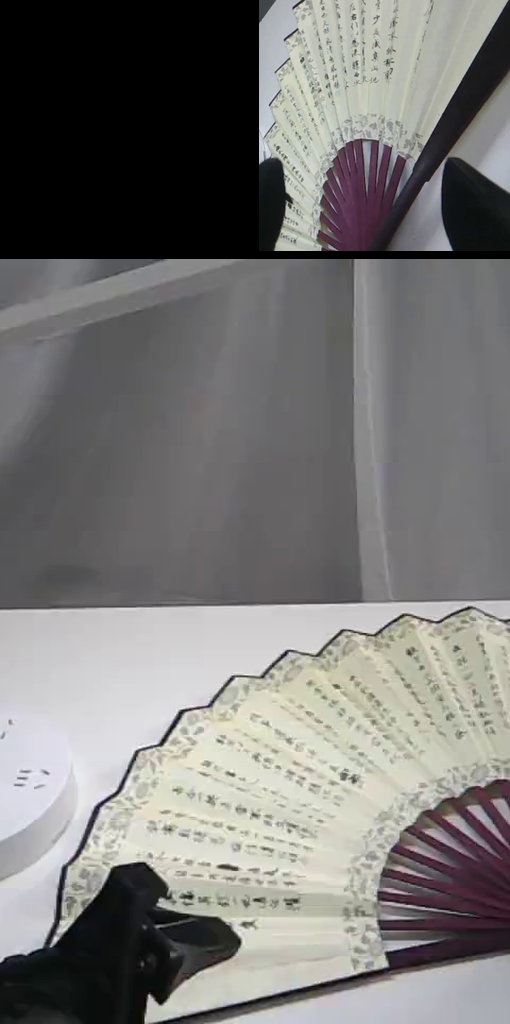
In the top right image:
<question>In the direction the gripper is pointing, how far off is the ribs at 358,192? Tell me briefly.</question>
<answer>About 14.0 centimeters, forward only.</answer>
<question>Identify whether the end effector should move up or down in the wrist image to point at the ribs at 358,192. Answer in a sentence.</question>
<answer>Nudge it down.</answer>
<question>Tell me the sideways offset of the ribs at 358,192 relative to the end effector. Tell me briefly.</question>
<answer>Best guess: 0.2 centimeters left.</answer>
